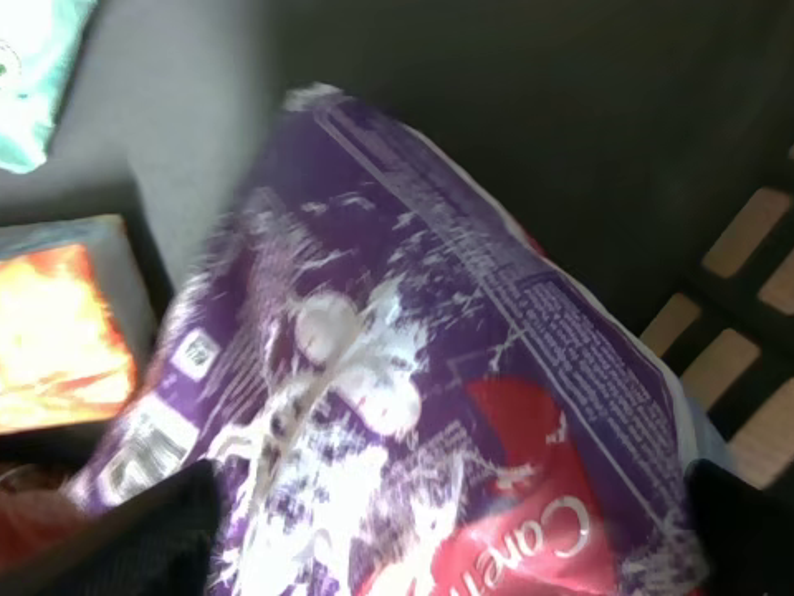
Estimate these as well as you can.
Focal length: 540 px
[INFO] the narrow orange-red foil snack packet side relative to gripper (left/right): left
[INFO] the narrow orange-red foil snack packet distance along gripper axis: 4.4 cm
